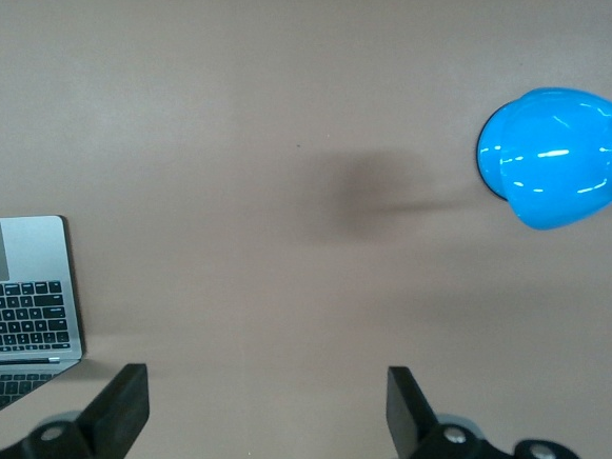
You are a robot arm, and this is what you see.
Query: How far from the camera would you say pixel 599,17 is?
a: 32.9 inches
b: 20.7 inches
c: 52.2 inches
d: 13.0 inches
Result: b
Query: Pixel 204,102 — depth?
a: 34.1 inches
b: 21.0 inches
Result: b
Query: Find the depth of pixel 308,251.
a: 22.4 inches
b: 47.4 inches
c: 100.3 inches
Result: a
Query: Estimate how far from the lens pixel 608,407 is.
a: 14.4 inches
b: 24.3 inches
Result: b
Query: In this picture, how far from the camera is pixel 65,372?
a: 14.8 inches
b: 31.9 inches
c: 21.7 inches
Result: c
Query: Camera-to-pixel 528,261 range?
a: 22.7 inches
b: 49.3 inches
Result: a
Query: does the camera sit more than 40 inches from pixel 364,156
a: No
b: Yes
Result: a
